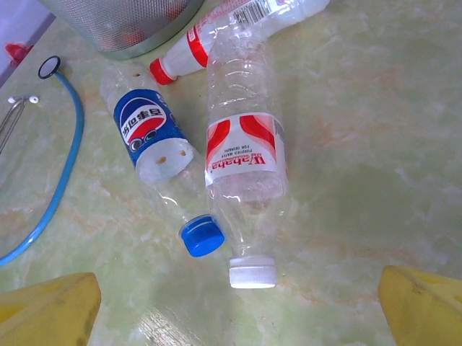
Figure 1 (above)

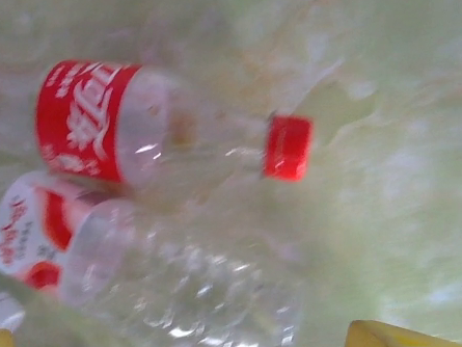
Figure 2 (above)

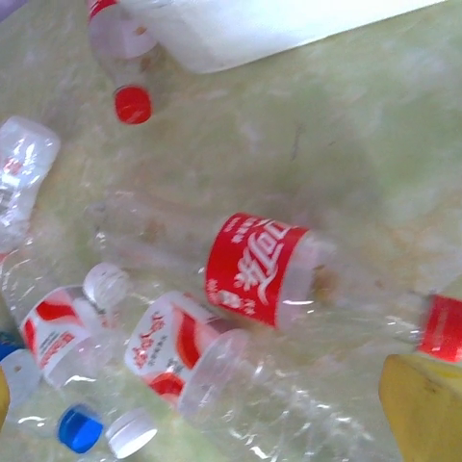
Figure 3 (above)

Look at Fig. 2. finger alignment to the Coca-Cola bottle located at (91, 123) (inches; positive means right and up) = [-1.5, 0.8]
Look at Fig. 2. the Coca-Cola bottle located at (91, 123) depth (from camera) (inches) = 7.4
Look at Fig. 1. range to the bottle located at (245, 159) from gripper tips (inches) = 4.5
